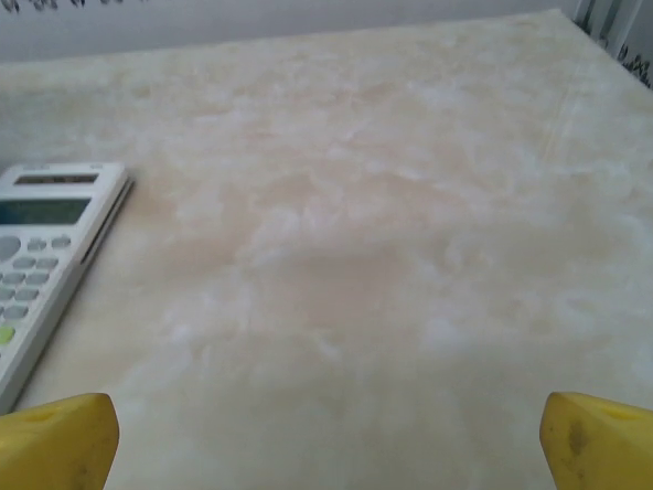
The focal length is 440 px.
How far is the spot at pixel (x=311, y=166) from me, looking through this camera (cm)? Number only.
26.7

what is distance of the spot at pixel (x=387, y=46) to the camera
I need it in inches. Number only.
14.7

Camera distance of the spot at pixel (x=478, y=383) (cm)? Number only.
16.7

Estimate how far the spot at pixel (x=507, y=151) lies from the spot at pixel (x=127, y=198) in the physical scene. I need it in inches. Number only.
9.1

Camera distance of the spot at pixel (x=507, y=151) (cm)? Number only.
26.5

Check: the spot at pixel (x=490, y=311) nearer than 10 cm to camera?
no

